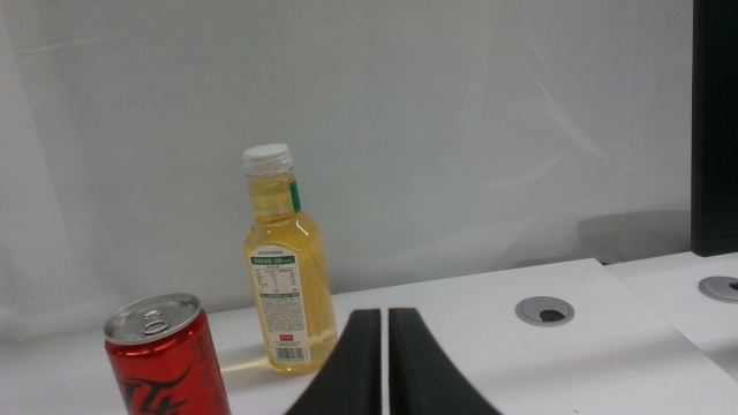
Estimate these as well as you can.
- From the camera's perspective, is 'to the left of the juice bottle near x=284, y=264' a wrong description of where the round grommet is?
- yes
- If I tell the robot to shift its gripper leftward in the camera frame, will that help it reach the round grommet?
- no
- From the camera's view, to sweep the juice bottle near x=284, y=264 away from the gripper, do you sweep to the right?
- no
